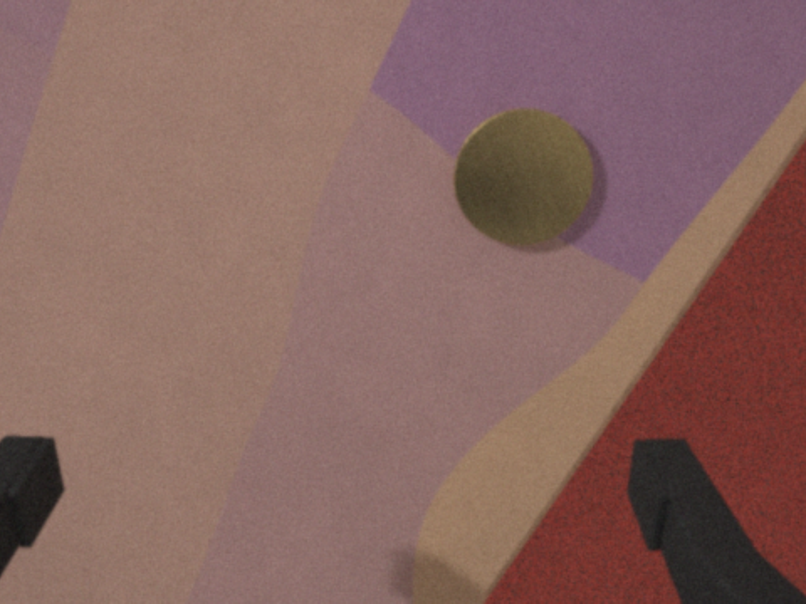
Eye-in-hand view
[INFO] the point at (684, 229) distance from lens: 15.4 cm.
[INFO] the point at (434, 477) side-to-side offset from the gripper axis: Right 1.5 cm.
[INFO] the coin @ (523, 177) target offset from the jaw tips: Right 3.0 cm; up 3.6 cm; forward 3.5 cm.
